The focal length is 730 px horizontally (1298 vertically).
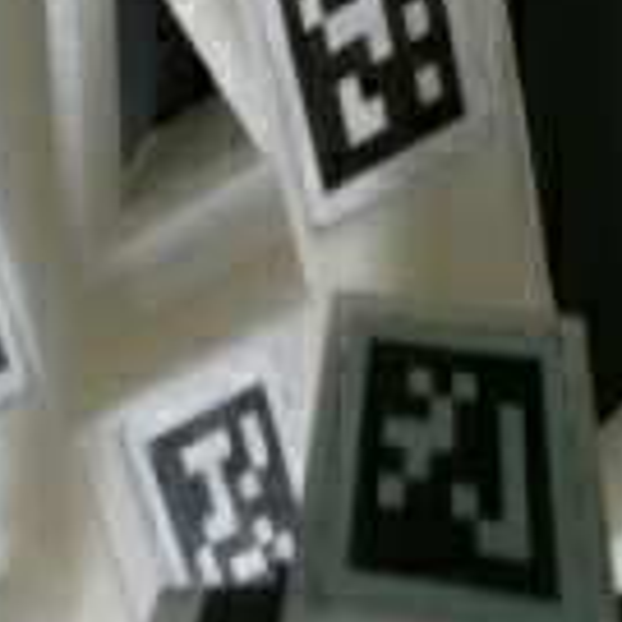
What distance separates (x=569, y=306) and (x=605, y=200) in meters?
0.020

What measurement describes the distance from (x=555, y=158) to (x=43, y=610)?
13.5 cm

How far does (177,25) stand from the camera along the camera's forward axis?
202 millimetres

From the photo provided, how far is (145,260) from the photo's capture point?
0.422ft

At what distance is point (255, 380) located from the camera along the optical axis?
0.119 metres

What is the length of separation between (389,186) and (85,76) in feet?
0.176

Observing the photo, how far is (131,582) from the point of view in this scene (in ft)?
0.434

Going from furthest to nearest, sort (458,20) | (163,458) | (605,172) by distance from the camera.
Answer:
(605,172) → (163,458) → (458,20)

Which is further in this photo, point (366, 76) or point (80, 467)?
point (80, 467)

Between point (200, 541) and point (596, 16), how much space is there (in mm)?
122

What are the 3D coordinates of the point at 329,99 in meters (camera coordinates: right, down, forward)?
(0.003, -0.017, 0.106)

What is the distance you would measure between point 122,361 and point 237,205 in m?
0.025

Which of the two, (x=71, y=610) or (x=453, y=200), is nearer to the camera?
(x=453, y=200)

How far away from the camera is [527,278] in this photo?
108mm

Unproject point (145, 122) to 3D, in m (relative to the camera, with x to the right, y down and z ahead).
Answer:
(-0.047, -0.030, 0.211)

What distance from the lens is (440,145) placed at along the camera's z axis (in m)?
0.105

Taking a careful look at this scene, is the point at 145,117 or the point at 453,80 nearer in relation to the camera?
the point at 453,80

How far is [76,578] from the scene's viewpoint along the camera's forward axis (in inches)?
5.26

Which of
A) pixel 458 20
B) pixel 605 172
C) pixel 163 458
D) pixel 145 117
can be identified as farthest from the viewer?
pixel 145 117

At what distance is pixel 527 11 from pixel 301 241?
0.318ft

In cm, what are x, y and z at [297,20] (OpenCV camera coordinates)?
(-0.2, -2.3, 10.4)

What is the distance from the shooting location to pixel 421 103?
104 millimetres

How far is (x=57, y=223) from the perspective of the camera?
0.425ft
